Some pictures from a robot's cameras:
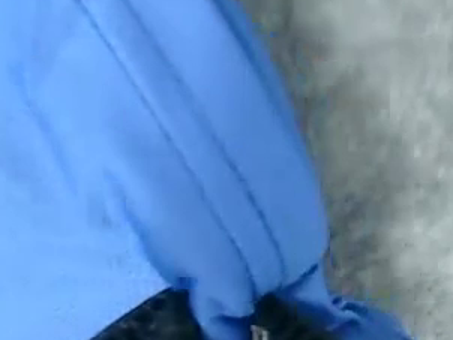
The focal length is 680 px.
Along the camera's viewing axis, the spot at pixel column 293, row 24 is 125 millimeters out.
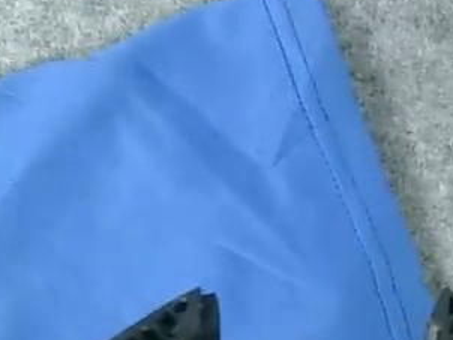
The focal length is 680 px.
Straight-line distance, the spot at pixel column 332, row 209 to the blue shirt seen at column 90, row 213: 76 millimeters.
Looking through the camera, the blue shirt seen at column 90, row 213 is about 216 millimeters away.
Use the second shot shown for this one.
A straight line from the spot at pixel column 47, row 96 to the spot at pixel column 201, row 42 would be 51 millimeters long.
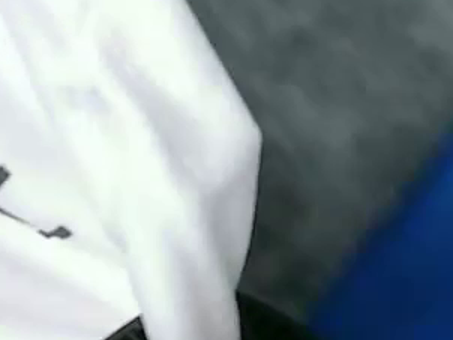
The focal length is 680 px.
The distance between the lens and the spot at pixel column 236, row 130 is 127 millimeters.
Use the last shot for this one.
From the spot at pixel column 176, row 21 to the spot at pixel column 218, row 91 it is 14 millimeters.
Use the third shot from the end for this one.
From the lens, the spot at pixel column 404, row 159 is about 132 millimeters away.
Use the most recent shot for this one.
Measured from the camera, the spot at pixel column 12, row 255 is 143 millimeters away.
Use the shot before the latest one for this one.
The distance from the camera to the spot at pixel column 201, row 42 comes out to 219 millimeters.
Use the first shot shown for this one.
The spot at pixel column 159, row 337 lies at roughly 117 millimeters from the camera.
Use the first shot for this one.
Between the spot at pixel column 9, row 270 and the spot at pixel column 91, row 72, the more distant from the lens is the spot at pixel column 9, row 270.
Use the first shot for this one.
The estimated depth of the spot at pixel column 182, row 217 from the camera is 123 millimeters.
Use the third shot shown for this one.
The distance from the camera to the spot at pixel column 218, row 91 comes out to 126 millimeters.
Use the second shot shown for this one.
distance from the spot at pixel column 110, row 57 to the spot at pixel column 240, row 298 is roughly 86 millimeters
